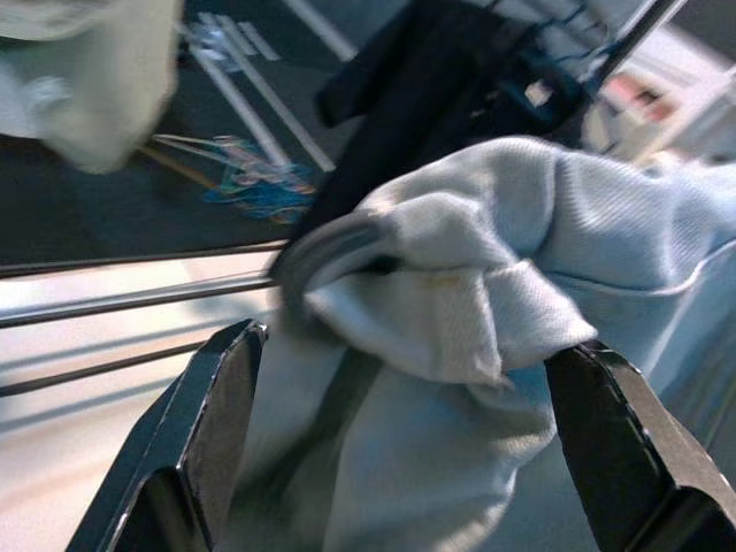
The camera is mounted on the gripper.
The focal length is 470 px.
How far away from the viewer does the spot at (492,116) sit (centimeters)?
Maybe 73.7 cm.
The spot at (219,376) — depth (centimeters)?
Depth: 8.3 cm.
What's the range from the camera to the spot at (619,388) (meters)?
Roughly 0.080 m.
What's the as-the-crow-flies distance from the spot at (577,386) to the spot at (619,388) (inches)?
Estimated: 0.5 in.
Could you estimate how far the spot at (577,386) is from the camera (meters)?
Approximately 0.092 m.
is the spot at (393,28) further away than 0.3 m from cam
yep
